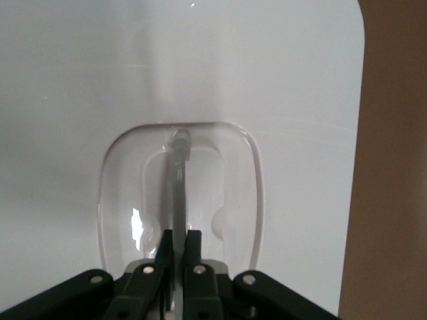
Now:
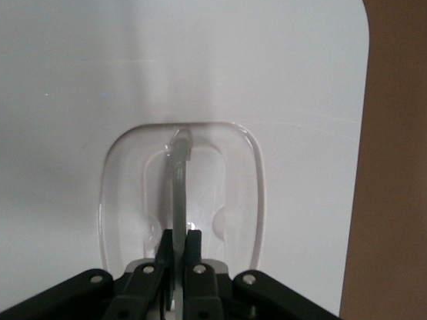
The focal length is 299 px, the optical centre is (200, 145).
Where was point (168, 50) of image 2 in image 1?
[164, 50]
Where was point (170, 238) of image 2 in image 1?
on the gripper
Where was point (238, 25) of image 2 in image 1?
[234, 25]
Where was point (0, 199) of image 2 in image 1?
[3, 192]
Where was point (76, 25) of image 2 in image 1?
[75, 26]
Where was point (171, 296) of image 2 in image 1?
on the gripper
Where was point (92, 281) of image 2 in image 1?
on the gripper
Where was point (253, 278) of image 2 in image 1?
on the gripper
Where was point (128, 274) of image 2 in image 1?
on the gripper
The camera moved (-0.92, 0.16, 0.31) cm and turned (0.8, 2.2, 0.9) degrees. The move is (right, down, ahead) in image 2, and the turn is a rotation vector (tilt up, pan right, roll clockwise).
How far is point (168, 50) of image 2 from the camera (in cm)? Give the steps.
In image 1: (164, 50)
Lens distortion: small
Corrected for the turn = (164, 50) rotated by (-0.8, -2.2, -0.9) degrees = (151, 55)
Shift in x = 151 - 168 = -17 px
Pixels from centre = 151 - 200 = -49 px
Depth = (focal length * move right - pixels from centre * move ahead) / shift = (299 * (-0.92) - (-49) * 0.31) / (-17) = (-275.08 - (-15.19)) / (-17) = -259.89 / (-17) = 15.3 cm
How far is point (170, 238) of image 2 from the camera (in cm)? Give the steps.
In image 1: it moves with the camera, so can't triangulate
Estimated depth ≈ 15.1 cm
